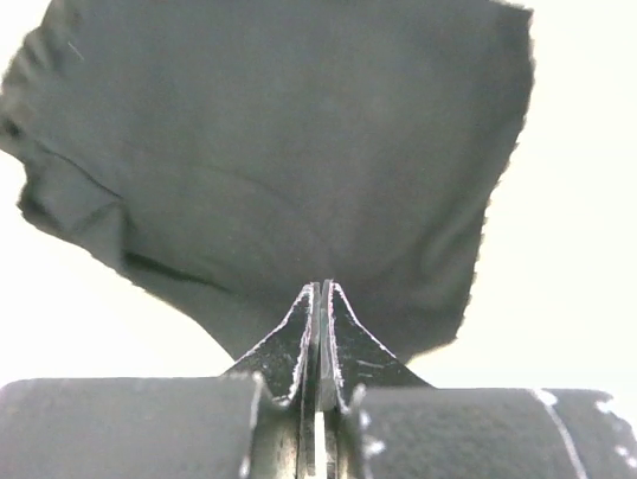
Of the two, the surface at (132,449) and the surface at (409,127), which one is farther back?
The surface at (409,127).
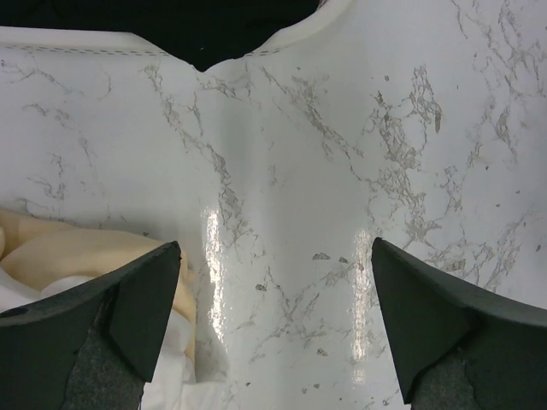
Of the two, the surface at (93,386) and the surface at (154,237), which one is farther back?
The surface at (154,237).
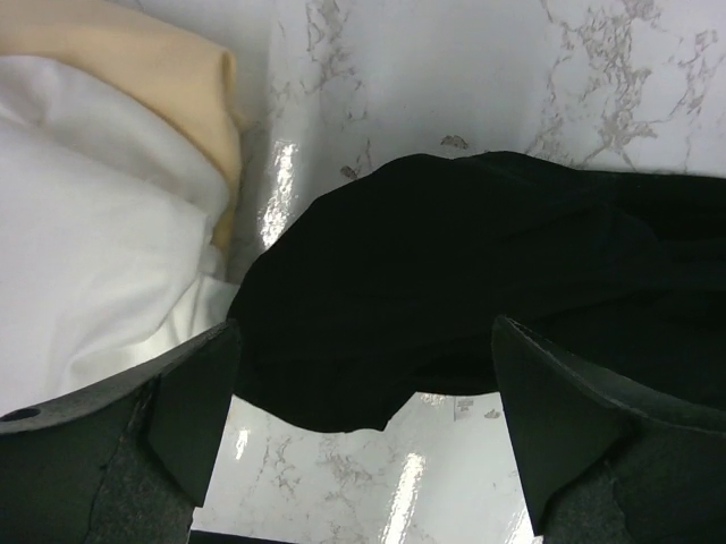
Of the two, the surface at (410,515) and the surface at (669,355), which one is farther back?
The surface at (410,515).
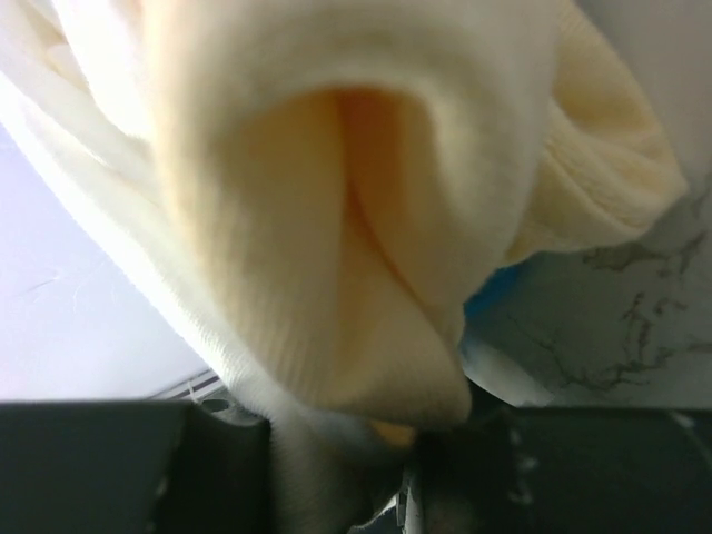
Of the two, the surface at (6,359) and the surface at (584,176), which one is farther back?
The surface at (6,359).
